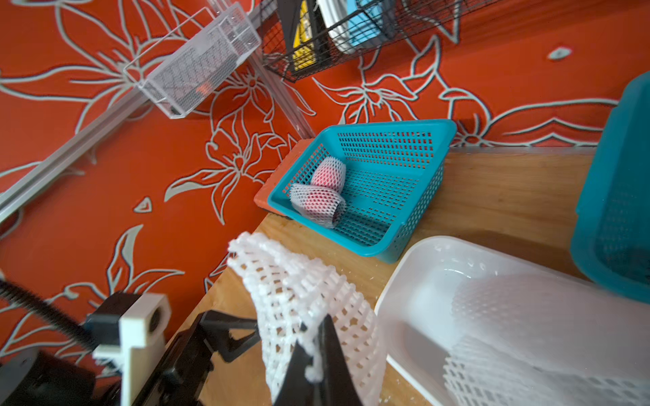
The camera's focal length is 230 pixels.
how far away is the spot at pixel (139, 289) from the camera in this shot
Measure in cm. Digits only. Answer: 59.1
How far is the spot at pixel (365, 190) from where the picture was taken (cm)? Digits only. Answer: 54.5
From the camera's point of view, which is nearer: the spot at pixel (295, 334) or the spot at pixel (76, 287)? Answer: spot at pixel (295, 334)
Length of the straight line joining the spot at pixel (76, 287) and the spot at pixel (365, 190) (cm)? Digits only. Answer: 69.5
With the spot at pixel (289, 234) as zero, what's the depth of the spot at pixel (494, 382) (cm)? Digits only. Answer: -40.7
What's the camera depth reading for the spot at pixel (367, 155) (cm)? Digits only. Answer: 56.9
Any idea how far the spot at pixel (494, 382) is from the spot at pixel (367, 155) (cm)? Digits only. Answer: 44.7
